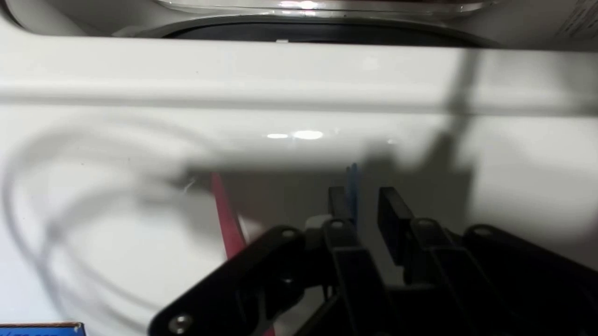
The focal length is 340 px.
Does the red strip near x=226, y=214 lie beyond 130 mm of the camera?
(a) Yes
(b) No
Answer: (a)
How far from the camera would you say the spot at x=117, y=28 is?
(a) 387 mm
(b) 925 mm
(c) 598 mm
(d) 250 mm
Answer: (a)
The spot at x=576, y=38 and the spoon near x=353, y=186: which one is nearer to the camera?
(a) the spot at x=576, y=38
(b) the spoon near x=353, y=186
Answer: (b)
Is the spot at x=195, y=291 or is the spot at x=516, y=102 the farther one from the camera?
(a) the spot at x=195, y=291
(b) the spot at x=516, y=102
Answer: (b)
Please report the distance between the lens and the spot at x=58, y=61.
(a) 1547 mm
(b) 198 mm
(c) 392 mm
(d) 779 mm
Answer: (b)
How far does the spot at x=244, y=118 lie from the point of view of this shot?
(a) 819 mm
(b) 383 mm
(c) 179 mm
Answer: (c)
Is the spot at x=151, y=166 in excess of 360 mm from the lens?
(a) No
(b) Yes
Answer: (a)
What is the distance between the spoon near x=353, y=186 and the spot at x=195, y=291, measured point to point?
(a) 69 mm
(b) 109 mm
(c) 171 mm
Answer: (b)
